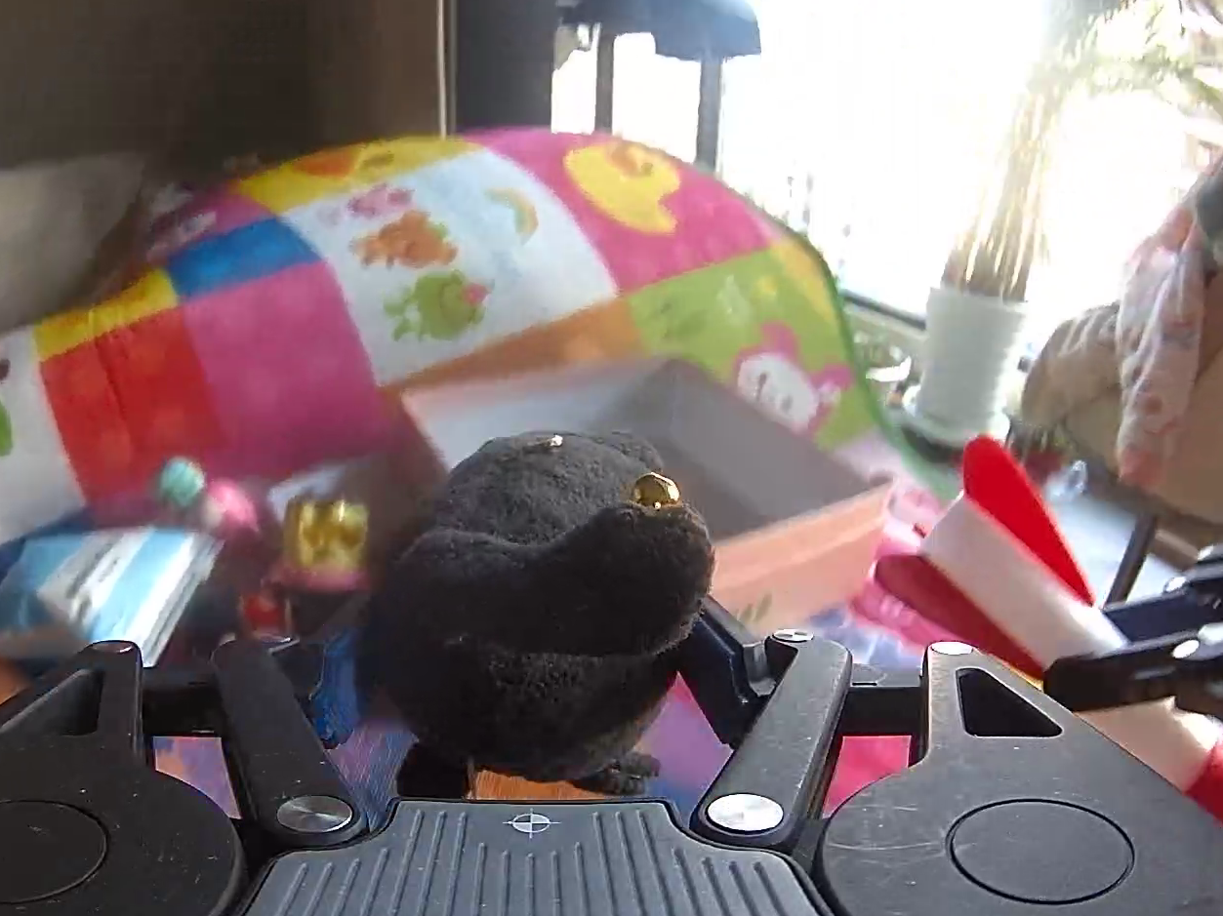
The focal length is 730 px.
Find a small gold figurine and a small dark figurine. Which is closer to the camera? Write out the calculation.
Small gold figurine: pixel (322, 532), depth ≈ 33.1 cm
Small dark figurine: pixel (550, 668), depth ≈ 12.2 cm
Comparison: 12.2 < 33.1
Closer: small dark figurine
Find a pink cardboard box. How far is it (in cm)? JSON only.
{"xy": [794, 523], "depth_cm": 30.8}
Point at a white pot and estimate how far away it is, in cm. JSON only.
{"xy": [973, 334], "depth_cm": 153.8}
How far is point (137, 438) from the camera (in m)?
0.39
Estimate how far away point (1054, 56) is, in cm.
127.4
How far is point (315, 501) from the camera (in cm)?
33.6
